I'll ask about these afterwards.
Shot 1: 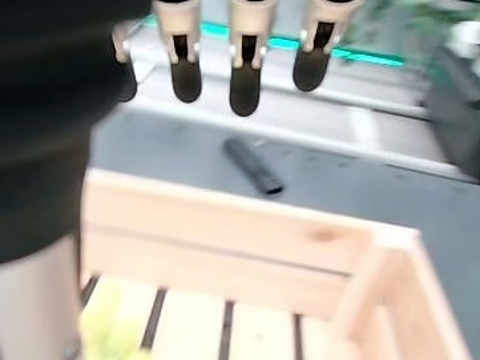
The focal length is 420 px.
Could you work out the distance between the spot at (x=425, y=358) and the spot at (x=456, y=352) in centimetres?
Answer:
2.8 cm.
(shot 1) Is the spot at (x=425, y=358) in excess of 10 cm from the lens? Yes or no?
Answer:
Yes.
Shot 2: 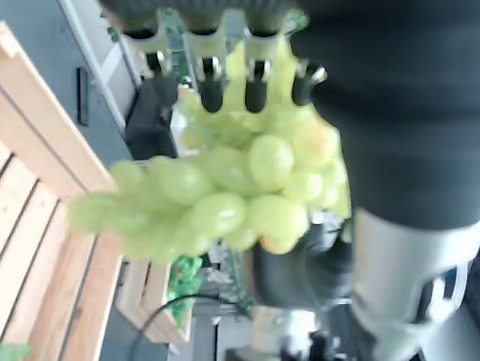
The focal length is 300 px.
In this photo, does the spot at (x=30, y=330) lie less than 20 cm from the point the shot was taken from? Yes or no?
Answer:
No.
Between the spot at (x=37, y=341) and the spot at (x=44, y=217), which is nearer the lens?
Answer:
The spot at (x=37, y=341).
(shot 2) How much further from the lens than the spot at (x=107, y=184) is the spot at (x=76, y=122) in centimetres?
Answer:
13.3 cm.
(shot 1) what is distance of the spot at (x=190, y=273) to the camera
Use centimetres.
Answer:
35.4 cm.
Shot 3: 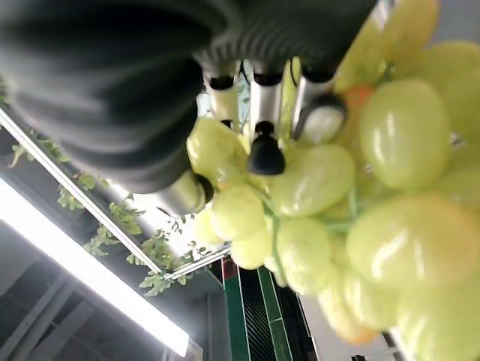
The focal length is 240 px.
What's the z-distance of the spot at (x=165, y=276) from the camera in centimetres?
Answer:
111.5 cm.
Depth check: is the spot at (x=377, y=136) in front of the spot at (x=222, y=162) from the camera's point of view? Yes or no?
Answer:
Yes.
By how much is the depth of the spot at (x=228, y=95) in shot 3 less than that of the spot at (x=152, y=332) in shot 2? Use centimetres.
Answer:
64.6 cm.
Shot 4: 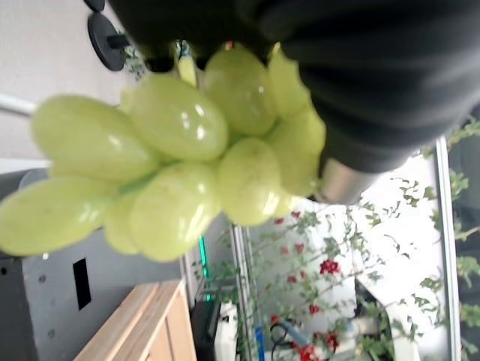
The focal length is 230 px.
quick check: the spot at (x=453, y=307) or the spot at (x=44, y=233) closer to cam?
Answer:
The spot at (x=44, y=233).
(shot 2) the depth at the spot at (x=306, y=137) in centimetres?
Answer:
16.8 cm.
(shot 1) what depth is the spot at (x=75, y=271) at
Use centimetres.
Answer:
8.5 cm.
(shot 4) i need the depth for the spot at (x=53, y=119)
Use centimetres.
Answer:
7.7 cm.
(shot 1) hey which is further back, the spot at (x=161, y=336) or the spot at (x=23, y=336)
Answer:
The spot at (x=161, y=336).
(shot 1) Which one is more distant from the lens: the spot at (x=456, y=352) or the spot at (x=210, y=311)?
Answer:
The spot at (x=210, y=311).
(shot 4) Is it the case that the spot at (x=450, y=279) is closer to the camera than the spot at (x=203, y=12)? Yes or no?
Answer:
No.
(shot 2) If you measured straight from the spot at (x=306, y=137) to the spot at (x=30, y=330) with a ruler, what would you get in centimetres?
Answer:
47.4 cm.
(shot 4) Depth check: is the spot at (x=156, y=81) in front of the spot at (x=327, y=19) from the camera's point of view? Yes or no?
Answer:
No.
